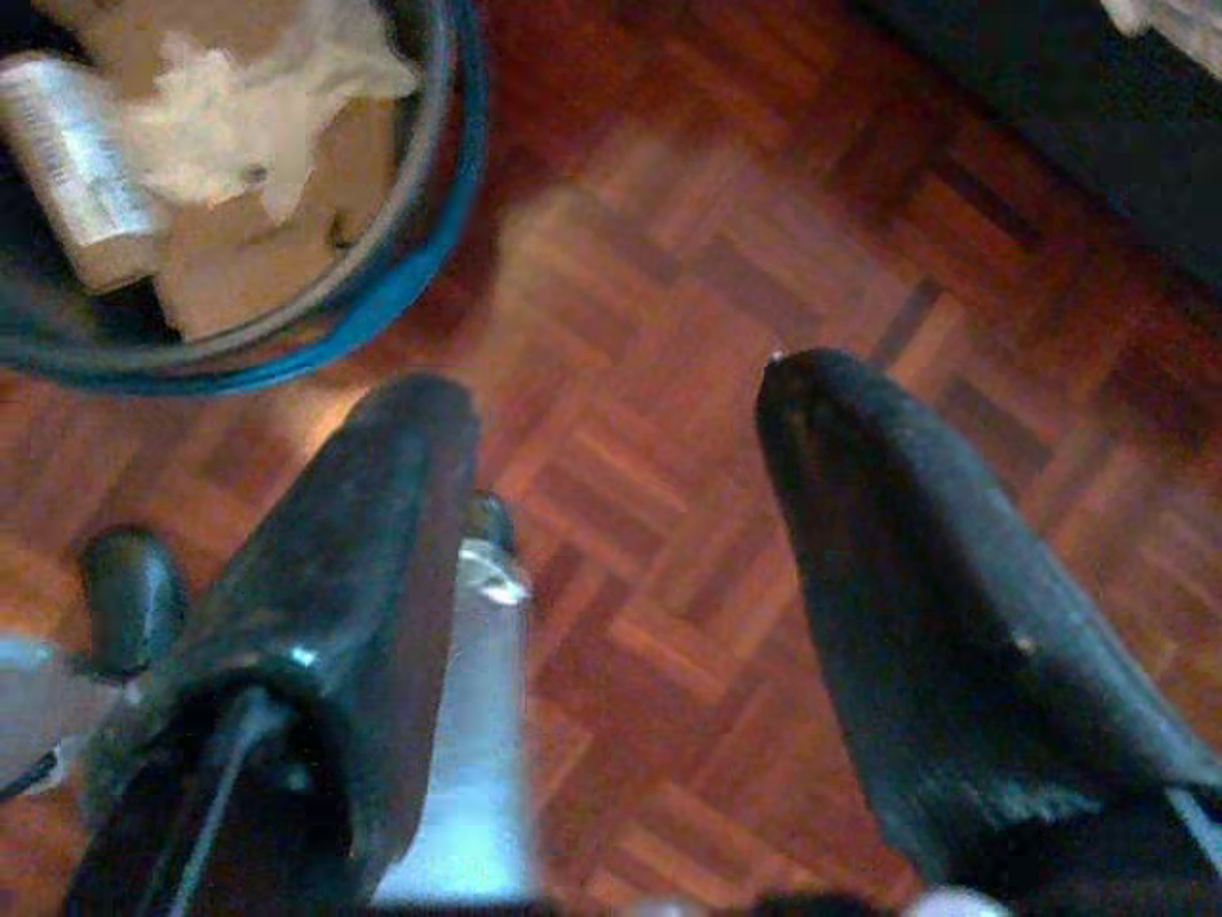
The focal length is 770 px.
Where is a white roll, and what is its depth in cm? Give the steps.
Location: (75, 161)
Endpoints: (32, 189), (123, 144)
Span in pixels = √((123 - 32)² + (189 - 144)²) = 102 px
Real span ≈ 5.7 cm
Distance = focal length × real span / span in pixels = 770 × 5.7 / 102 = 43.0 cm
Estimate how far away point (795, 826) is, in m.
0.704
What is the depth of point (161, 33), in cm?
45.8
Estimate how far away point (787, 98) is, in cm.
64.5
